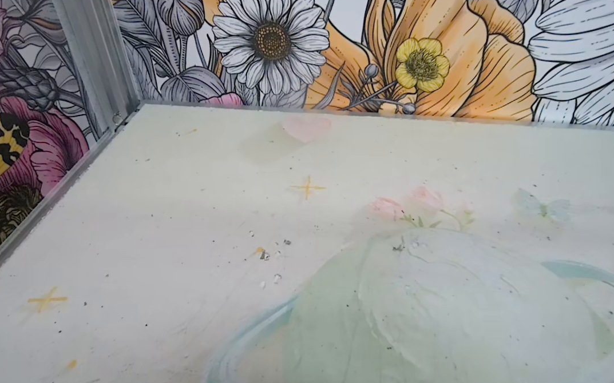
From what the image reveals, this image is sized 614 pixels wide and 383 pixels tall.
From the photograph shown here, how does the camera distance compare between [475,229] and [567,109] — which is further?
[567,109]

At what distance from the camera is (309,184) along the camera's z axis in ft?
1.103

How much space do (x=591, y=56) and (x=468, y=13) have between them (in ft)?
0.458

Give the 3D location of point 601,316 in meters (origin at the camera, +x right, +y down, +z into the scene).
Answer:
(0.185, 0.073, 0.233)

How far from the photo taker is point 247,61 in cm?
45.3

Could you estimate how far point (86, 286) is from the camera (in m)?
0.261

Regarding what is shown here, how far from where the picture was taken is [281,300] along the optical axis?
9.78 inches

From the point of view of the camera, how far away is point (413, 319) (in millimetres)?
236

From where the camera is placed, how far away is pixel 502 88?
42.9 centimetres

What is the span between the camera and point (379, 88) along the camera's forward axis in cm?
45.2

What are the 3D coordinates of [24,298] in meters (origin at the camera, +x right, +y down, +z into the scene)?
(-0.180, 0.064, 0.255)

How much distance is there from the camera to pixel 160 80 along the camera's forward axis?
0.483 meters

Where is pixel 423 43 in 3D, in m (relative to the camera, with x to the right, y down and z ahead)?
(0.126, -0.150, 0.413)

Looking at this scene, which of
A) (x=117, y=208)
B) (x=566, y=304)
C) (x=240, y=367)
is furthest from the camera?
(x=117, y=208)

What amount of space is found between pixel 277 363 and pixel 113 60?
388 mm

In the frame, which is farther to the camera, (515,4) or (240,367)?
(515,4)

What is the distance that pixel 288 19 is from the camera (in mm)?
420

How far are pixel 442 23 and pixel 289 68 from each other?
6.82 inches

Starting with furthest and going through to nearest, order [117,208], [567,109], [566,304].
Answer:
[567,109]
[117,208]
[566,304]

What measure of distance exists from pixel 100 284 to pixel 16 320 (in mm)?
47

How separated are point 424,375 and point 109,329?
0.187 m

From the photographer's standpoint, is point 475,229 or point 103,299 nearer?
point 103,299

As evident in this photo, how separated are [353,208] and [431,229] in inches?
2.49
